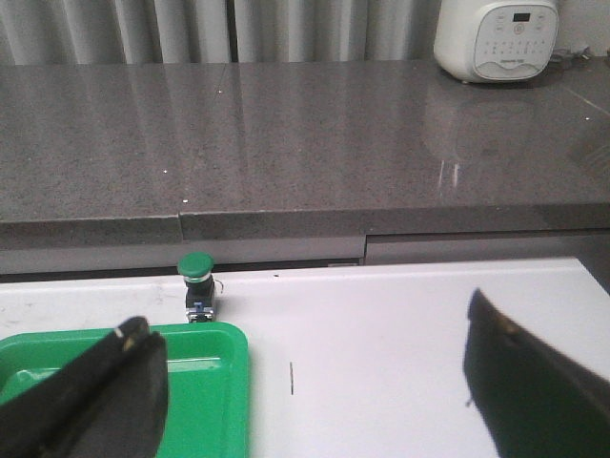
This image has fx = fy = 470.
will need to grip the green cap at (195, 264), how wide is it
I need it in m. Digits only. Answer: 0.039
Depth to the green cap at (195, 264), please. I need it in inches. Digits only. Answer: 20.0
